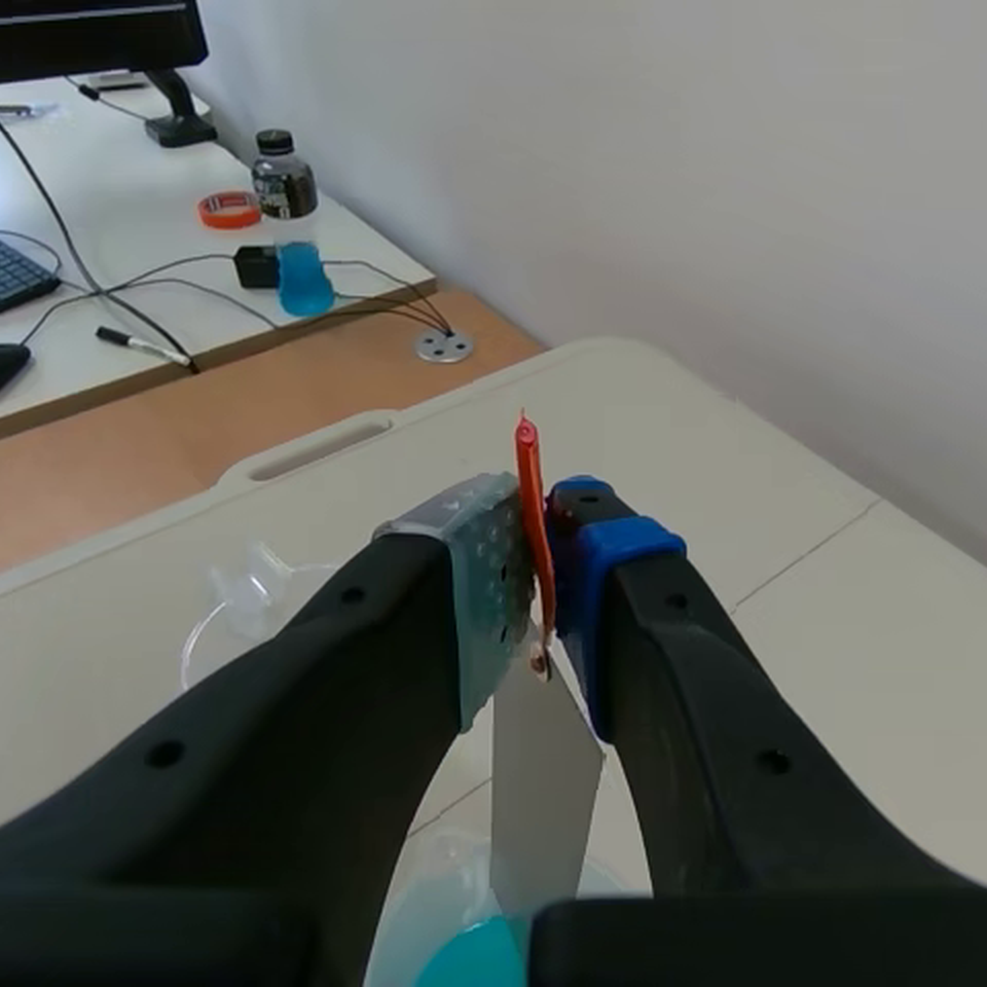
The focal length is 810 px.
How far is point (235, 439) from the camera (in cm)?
87.8
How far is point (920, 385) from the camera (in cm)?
65.3
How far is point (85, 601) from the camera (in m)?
0.44
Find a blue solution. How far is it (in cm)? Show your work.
Position in the image: (305, 286)
Opposite edges: (304, 242), (308, 314)
Size in the image = sqrt((308 - 304)**2 + (314 - 242)**2) = 72 px
True size ~ 9.0 cm
Distance from the camera = focal length * true size / size in the image = 810 * 9.0 / 72 = 101.2 cm
